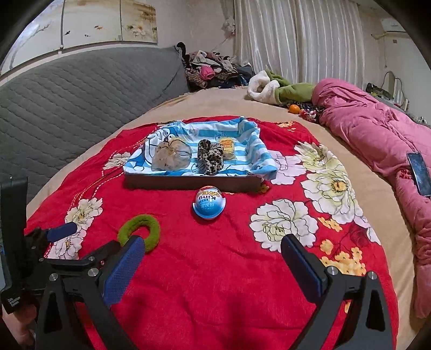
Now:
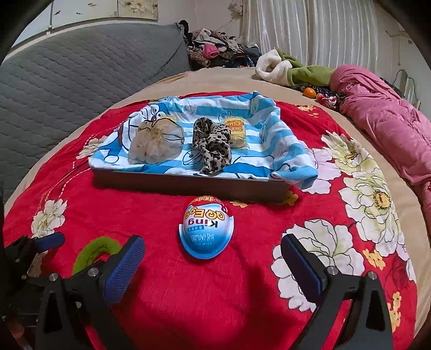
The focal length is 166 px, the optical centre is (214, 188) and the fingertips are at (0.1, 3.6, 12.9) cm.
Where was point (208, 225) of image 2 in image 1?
[210, 198]
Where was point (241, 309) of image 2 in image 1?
[232, 249]
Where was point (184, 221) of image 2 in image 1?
[196, 199]
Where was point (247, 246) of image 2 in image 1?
[234, 214]
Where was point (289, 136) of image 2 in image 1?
[262, 148]
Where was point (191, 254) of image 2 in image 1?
[201, 216]
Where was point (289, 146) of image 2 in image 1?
[261, 154]
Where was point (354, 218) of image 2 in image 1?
[311, 198]
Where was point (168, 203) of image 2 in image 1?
[184, 194]
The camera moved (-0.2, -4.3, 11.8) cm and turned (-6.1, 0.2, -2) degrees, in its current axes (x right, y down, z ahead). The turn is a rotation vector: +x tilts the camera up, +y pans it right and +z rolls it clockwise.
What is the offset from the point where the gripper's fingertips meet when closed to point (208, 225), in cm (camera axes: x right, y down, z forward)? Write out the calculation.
In image 1: (210, 198)
Lens distortion: small
Without the rotation = (210, 198) rotated by (6.1, -0.2, 2) degrees = (209, 180)
Shift in y = 180 - 225 = -45 px
Pixels from centre = 180 - 188 = -8 px
Depth = (focal length * move down - pixels from centre * move ahead) / shift = (166 * (-4.3) - (-8) * 11.8) / (-45) = (-713.8 - (-94.4)) / (-45) = -619.4 / (-45) = 13.8 cm
Right of the camera = (x - centre x) * depth / focal length = (208 - 214) * 13.8 / 166 = -0.5 cm
Down from the camera = (y - centre y) * depth / focal length = (225 - 188) * 13.8 / 166 = 3.1 cm
From the fingertips = (right, down, depth) - fingertips = (-0.5, 3.1, 13.8) - (0.1, 3.6, 12.9) = (-0.6, -0.5, 0.9) cm
Would the fingertips close on that exact spot? maybe
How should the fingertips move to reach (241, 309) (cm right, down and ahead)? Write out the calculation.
In image 1: (232, 249)
Lens distortion: too large to triangulate
Depth ≈ 11.5 cm
Right of the camera ≈ 2.4 cm
Down from the camera ≈ 10.7 cm
From the fingertips = (right, down, depth) - fingertips = (2.4, 10.7, 11.5) - (0.1, 3.6, 12.9) = (2.3, 7.1, -1.4) cm
Would the fingertips close on that exact spot? no
